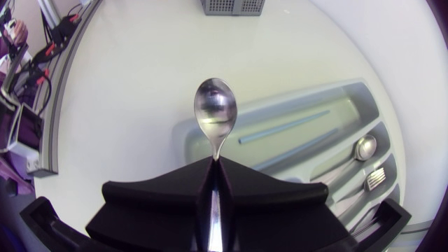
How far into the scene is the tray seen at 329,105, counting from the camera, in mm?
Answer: 236 millimeters
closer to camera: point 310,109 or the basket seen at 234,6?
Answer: point 310,109
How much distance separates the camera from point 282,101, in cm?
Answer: 17.8 centimeters
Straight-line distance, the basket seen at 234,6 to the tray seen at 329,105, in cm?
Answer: 28.8 centimeters
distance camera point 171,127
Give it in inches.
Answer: 8.0 inches
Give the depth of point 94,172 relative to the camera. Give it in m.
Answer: 0.166 meters
